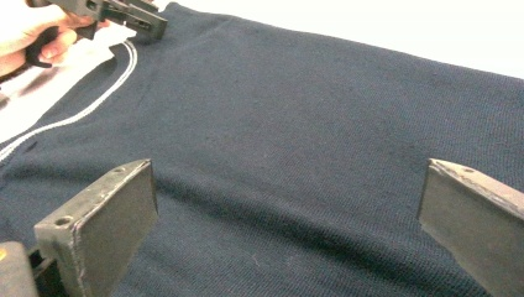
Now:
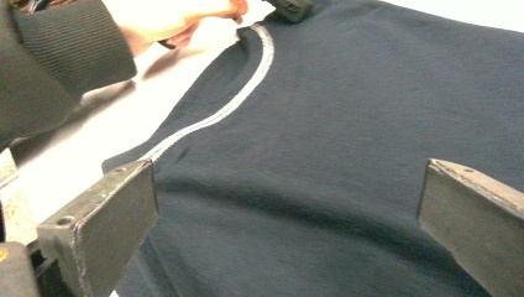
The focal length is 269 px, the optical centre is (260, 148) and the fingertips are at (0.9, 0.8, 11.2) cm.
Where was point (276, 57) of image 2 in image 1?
[137, 66]
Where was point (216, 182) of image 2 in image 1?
[55, 167]
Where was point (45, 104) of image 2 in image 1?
out of view
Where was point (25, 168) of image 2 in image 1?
out of view
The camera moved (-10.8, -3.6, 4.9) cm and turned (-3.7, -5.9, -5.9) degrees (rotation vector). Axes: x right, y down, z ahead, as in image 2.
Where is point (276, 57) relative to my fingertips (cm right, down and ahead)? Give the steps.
Same point in image 1: (137, 66)
Lens distortion: small
With the camera's turn undone = (137, 66) rotated by (3.7, 5.9, 5.9) degrees = (176, 40)
Shift in x = 176 - 276 = -100 px
Pixels from centre = 176 - 260 = -84 px
Depth = (focal length * move right - pixels from centre * move ahead) / shift = (269 * (-10.8) - (-84) * 4.9) / (-100) = (-2905.2 - (-411.6)) / (-100) = -2493.6 / (-100) = 24.9 cm
Right of the camera = (x - centre x) * depth / focal length = (276 - 260) * 24.9 / 269 = 1.5 cm
Down from the camera = (y - centre y) * depth / focal length = (57 - 148) * 24.9 / 269 = -8.4 cm
Offset = (right, down, depth) - fingertips = (1.5, -8.4, 24.9) - (0.9, 0.8, 11.2) = (0.6, -9.2, 13.7) cm
If I closed now, would that point be between the fingertips? no
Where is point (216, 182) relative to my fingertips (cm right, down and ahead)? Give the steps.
Same point in image 1: (55, 167)
Lens distortion: small
With the camera's turn undone = (55, 167) rotated by (3.7, 5.9, 5.9) degrees = (96, 131)
Shift in x = 96 - 216 = -120 px
Pixels from centre = 96 - 260 = -164 px
Depth = (focal length * move right - pixels from centre * move ahead) / shift = (269 * (-10.8) - (-164) * 4.9) / (-120) = (-2905.2 - (-803.6)) / (-120) = -2101.6 / (-120) = 17.5 cm
Right of the camera = (x - centre x) * depth / focal length = (216 - 260) * 17.5 / 269 = -2.9 cm
Down from the camera = (y - centre y) * depth / focal length = (182 - 148) * 17.5 / 269 = 2.2 cm
Offset = (right, down, depth) - fingertips = (-2.9, 2.2, 17.5) - (0.9, 0.8, 11.2) = (-3.8, 1.4, 6.3) cm
If I closed now, would that point be between the fingertips? no
